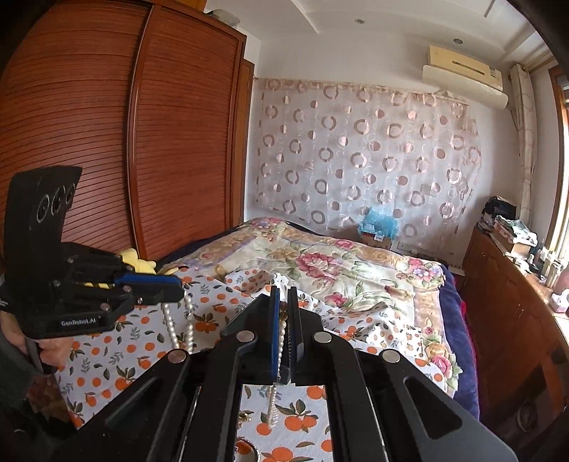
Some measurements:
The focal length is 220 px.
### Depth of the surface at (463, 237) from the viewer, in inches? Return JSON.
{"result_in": 62.1}

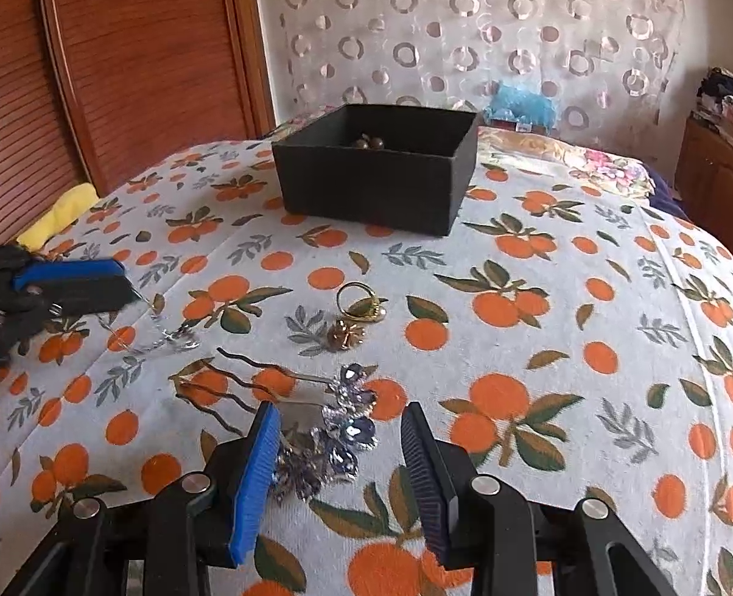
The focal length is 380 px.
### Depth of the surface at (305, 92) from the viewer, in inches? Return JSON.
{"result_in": 81.6}

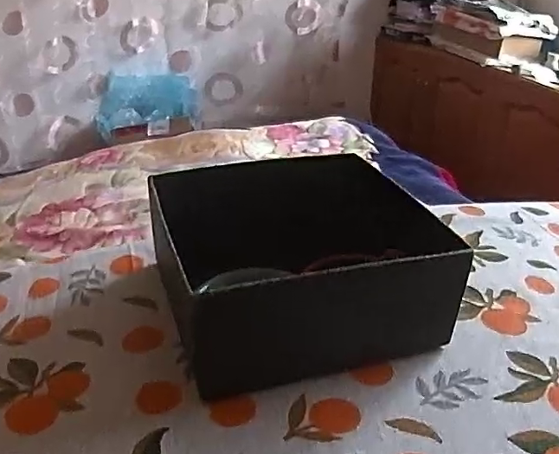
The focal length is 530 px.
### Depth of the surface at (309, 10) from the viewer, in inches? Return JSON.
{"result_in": 81.3}

